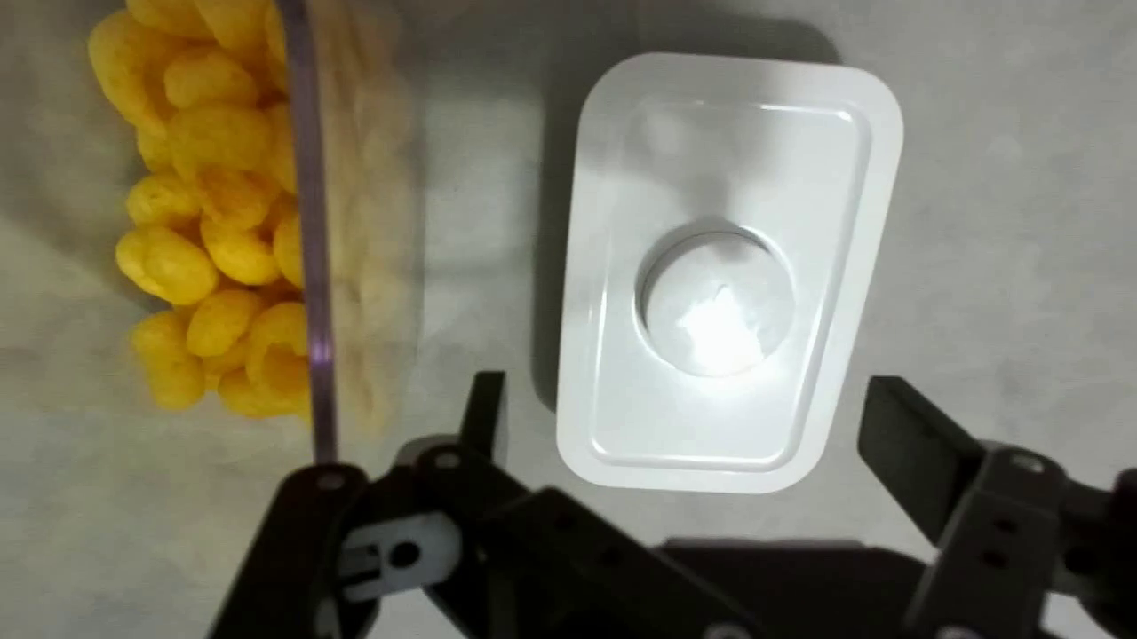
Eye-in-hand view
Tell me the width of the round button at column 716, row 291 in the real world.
Approximately 5.4 centimeters.
